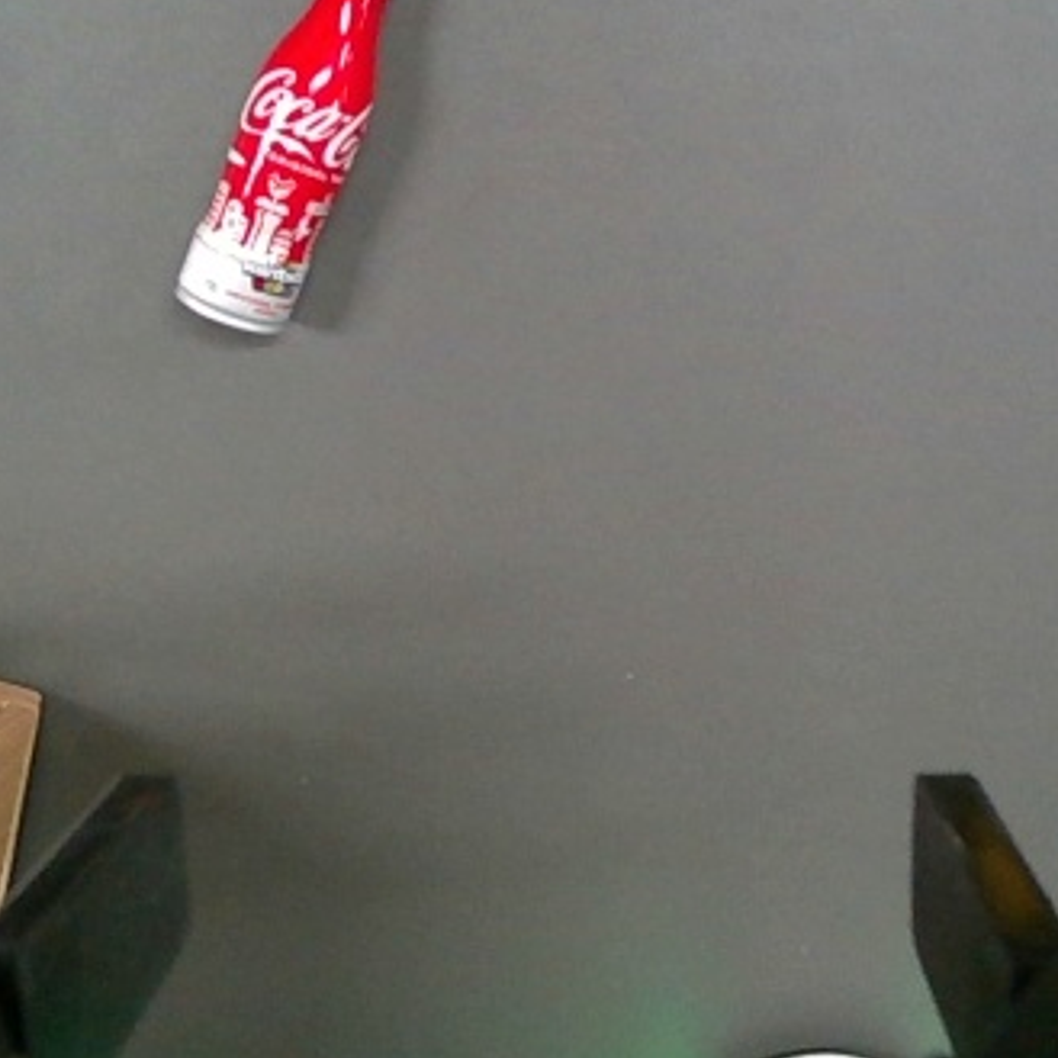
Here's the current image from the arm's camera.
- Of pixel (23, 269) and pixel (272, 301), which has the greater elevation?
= pixel (272, 301)
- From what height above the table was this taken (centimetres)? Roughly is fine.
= 60
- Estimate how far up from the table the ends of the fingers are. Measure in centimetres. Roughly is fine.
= 46
